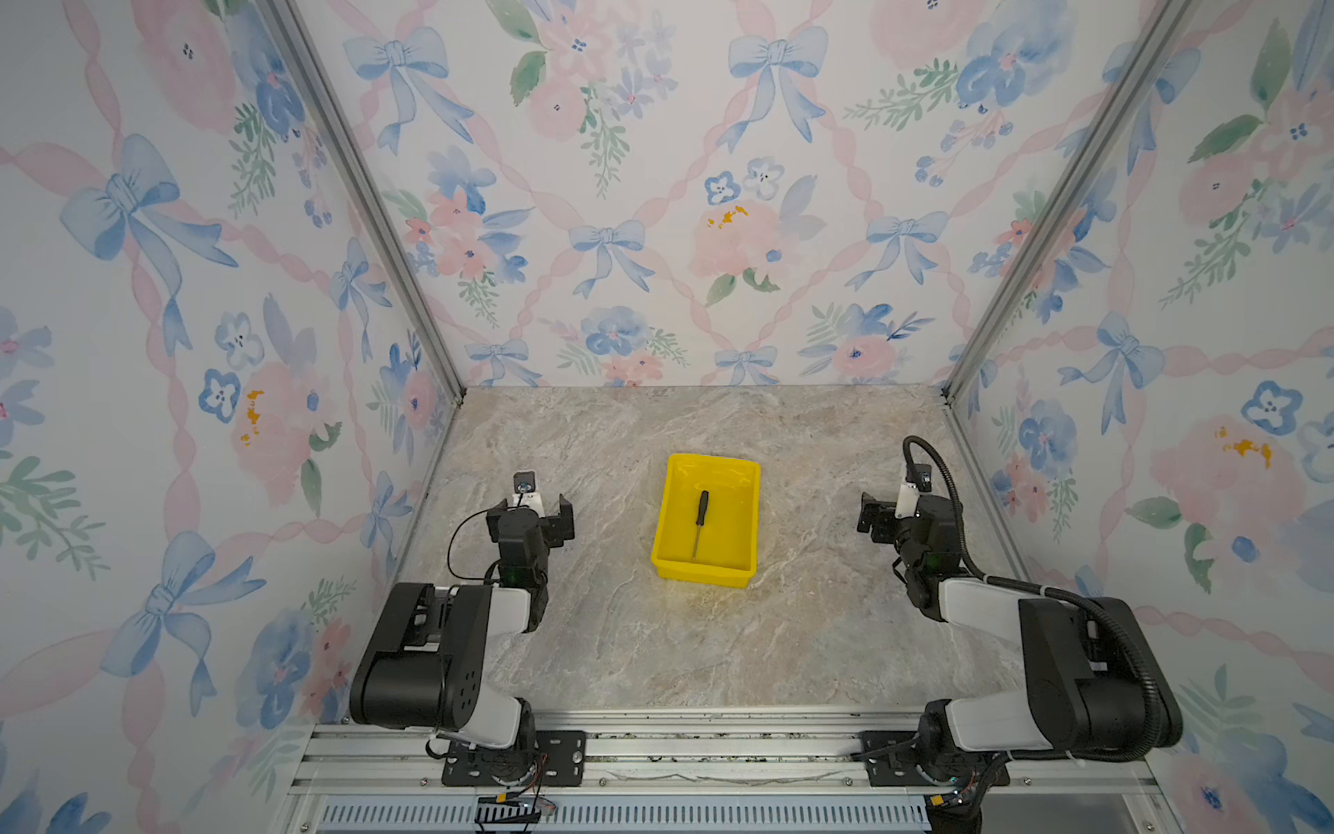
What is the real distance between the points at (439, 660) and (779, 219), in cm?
87.0
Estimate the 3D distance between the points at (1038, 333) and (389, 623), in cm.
113.5
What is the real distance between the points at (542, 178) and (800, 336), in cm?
60.7
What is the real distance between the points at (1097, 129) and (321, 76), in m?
1.170
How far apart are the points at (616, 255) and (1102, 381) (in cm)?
85.8
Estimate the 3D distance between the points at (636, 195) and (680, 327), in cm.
29.2
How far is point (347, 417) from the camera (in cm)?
85.8
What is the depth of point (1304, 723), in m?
0.560
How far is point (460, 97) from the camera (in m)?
0.800
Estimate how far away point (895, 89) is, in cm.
79.1
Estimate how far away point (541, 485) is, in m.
1.059
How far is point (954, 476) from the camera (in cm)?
107.3
